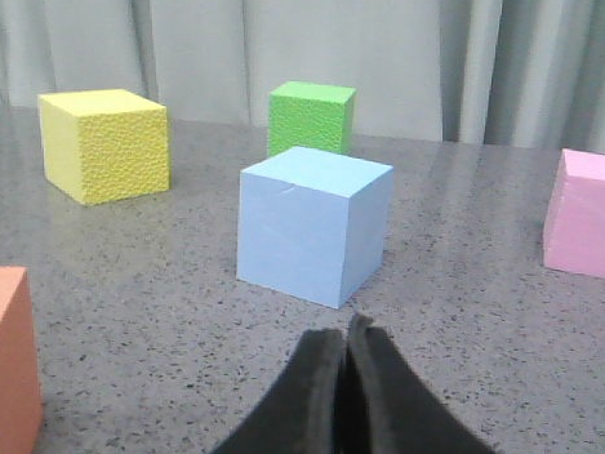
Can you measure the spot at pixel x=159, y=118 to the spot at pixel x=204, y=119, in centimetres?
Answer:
About 21.3 centimetres.
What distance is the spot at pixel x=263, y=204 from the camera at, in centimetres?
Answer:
About 31.3 centimetres.
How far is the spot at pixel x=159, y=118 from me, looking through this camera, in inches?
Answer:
About 16.8 inches.
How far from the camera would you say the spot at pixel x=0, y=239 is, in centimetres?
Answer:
About 36.6 centimetres.
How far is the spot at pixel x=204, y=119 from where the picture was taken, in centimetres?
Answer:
About 63.6 centimetres.
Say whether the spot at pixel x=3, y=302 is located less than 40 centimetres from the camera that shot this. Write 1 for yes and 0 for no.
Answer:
1
